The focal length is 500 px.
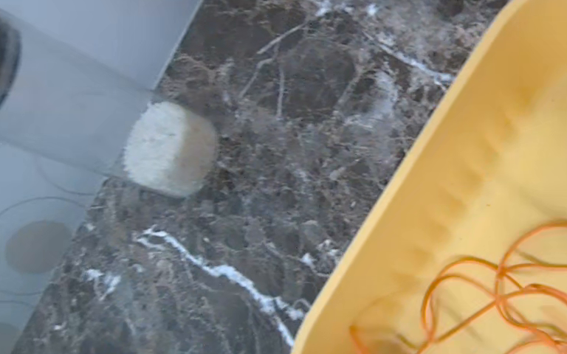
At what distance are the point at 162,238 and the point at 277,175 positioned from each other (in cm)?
11.7

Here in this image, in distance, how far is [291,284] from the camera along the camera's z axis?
322mm

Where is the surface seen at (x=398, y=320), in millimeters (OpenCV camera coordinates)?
(63, 74, 260)

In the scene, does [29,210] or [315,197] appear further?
[29,210]

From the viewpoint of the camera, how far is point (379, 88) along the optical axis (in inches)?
12.54

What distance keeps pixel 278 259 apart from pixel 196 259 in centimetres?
7.7

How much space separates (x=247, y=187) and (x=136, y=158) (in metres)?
0.08

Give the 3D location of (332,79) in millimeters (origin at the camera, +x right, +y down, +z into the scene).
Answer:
(36, -61, 346)

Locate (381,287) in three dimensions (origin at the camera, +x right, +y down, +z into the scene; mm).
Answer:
(50, 53, 243)

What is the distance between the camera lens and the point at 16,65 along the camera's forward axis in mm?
301

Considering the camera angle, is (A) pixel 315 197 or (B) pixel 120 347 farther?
(B) pixel 120 347

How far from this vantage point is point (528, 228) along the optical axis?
22.9 cm

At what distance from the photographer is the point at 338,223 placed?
0.31m

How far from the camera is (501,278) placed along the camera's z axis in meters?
0.23

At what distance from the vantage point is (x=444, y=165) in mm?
225

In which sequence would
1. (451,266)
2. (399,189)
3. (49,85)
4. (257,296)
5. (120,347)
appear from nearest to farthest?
1. (399,189)
2. (451,266)
3. (49,85)
4. (257,296)
5. (120,347)

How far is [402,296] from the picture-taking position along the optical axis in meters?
0.26

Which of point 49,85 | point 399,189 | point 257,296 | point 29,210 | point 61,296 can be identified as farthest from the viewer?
point 29,210

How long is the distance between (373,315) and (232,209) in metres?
0.15

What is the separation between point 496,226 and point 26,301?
50.2 cm

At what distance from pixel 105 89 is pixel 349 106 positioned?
0.490 feet

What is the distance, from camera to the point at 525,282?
0.22 m

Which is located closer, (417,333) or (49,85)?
(417,333)
